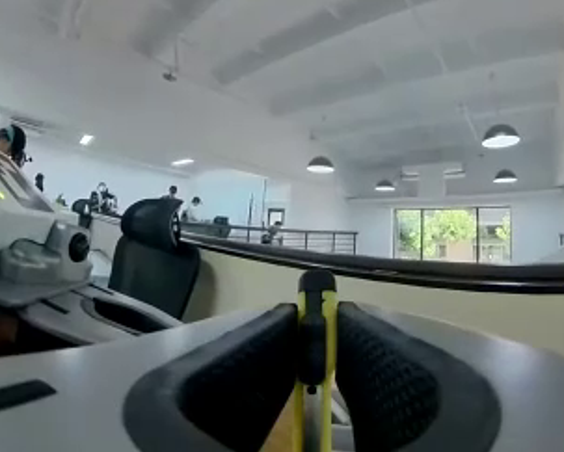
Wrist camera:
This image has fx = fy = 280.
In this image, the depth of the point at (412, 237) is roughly 218.0 inches.
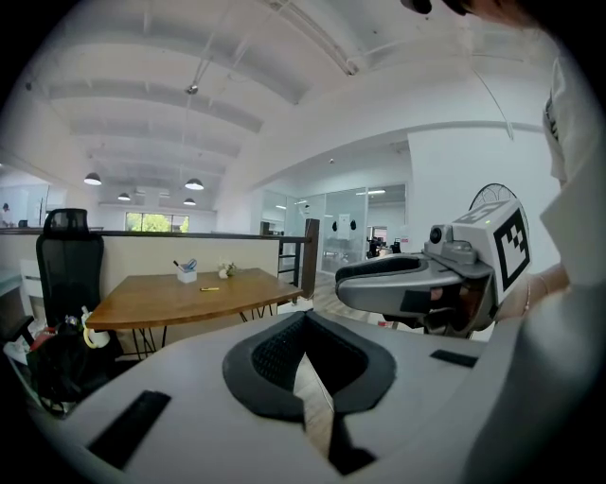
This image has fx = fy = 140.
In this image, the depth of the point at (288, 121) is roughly 88.7 inches.
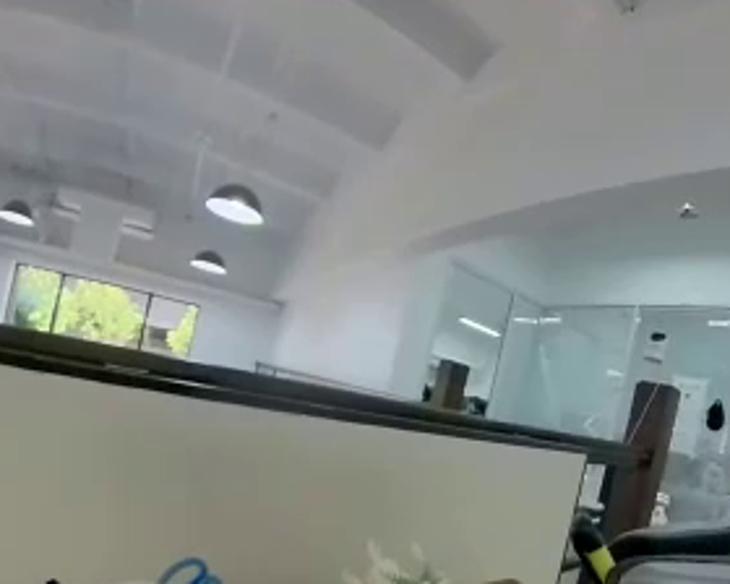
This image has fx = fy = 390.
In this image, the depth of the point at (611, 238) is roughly 134.9 inches.
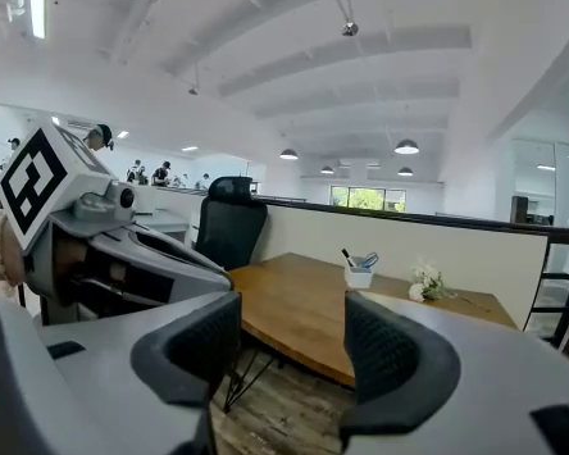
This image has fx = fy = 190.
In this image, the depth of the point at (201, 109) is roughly 164.1 inches.
